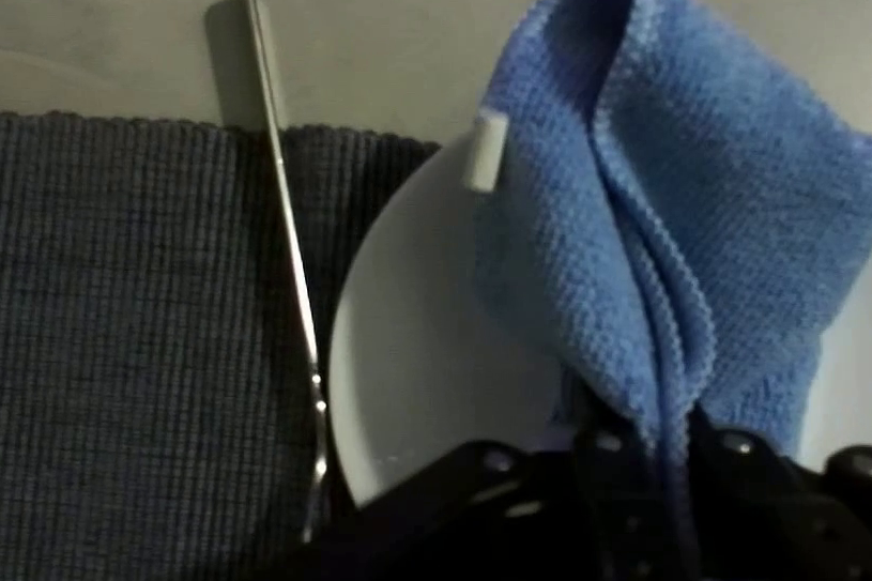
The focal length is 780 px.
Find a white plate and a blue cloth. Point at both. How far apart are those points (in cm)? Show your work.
White plate: pixel (437, 382), depth ~ 18.7 cm
Blue cloth: pixel (685, 214), depth ~ 14.5 cm
Offset across the image ~ 6.0 cm
Depth offset = 18.7 - 14.5 = 4.2 cm
Straight-line distance = sqrt(offset across the image**2 + depth offset**2) = sqrt(6.0**2 + 4.2**2) = 7.3 cm
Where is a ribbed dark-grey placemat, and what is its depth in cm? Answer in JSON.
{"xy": [61, 444], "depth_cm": 19.3}
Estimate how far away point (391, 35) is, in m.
0.205
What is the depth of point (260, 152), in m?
0.200
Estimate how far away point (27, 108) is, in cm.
20.3
